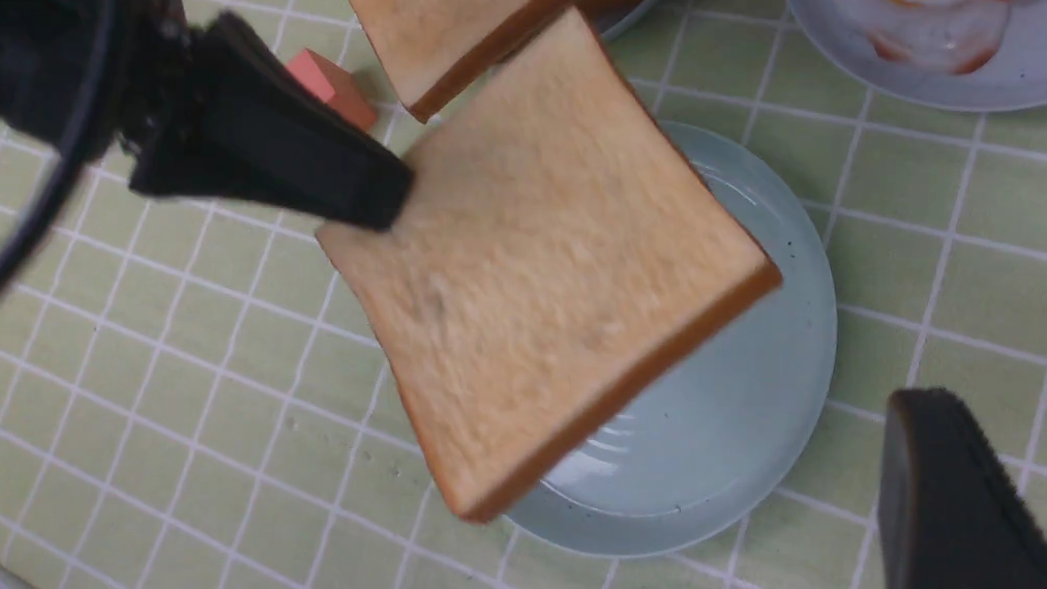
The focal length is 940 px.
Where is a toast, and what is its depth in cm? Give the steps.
Location: (564, 264)
Endpoints: (394, 377), (674, 147)
Apparent span = sqrt((674 - 394)**2 + (377 - 147)**2) = 362 px
Real span ~ 11.5 cm
Distance = focal length * real span / apparent span = 940 * 11.5 / 362 = 29.9 cm
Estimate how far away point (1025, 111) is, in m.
0.384
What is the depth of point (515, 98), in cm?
31.2
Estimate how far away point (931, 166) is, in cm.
39.2
